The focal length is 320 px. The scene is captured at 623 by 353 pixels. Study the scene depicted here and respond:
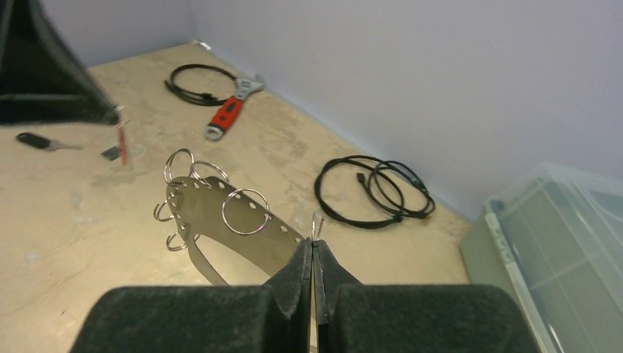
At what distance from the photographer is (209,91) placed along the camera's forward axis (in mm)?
690

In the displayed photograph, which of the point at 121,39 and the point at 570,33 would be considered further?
the point at 121,39

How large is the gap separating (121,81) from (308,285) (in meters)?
0.705

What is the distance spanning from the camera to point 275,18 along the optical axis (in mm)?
680

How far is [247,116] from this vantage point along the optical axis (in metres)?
0.664

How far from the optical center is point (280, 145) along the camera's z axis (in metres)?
0.630

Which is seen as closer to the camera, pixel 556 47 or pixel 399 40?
pixel 556 47

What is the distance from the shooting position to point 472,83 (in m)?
0.535

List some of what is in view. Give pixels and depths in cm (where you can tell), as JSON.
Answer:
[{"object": "red key", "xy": [121, 140]}, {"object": "dark key", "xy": [40, 141], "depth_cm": 48.1}, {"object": "keyring", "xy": [246, 212]}]

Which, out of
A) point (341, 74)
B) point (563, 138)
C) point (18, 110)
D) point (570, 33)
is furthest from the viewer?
point (341, 74)

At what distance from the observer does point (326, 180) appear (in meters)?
0.598

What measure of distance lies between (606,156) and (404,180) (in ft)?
1.044

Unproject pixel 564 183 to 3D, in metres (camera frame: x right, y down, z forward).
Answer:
(0.320, 0.003, 0.409)

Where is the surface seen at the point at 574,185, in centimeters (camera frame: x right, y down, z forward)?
(33.1, 0.6, 40.5)

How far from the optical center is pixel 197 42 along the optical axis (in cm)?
82.8

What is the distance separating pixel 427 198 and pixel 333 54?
0.345m

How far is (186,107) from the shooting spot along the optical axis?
63.2cm

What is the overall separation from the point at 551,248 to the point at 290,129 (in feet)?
1.596
